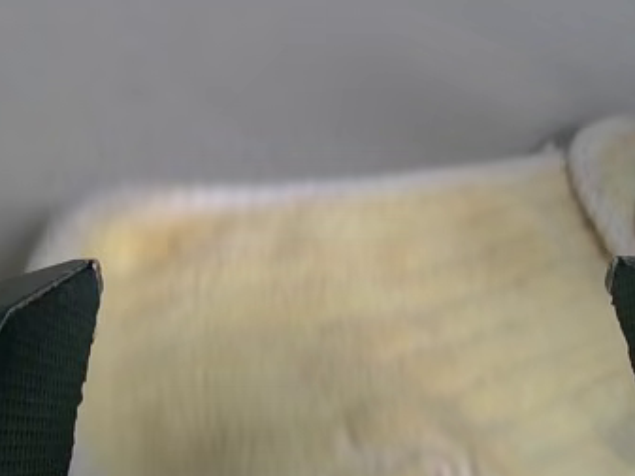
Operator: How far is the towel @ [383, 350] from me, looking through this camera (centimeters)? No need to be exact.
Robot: Maybe 20 cm.
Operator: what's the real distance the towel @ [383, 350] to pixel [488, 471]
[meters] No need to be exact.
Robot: ~0.04 m
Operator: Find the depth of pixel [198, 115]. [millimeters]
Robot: 245 mm.
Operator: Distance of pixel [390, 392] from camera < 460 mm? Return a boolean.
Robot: True
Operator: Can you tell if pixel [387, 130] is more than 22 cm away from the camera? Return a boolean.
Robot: True
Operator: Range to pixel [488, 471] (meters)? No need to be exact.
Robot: The camera is 0.19 m from pixel [488, 471].
